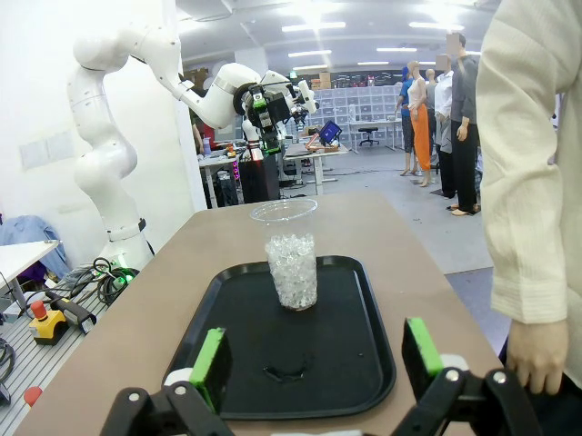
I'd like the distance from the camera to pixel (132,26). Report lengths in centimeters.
67.6 centimeters
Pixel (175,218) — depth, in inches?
80.0 inches
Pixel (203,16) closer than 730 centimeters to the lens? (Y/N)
Y
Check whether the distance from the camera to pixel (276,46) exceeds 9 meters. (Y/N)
N
